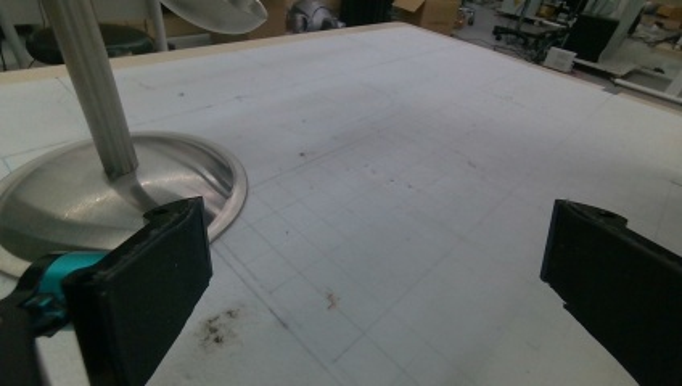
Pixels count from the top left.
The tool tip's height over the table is 80 millimetres.
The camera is 153 millimetres above the table.
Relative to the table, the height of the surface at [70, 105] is 0 millimetres.
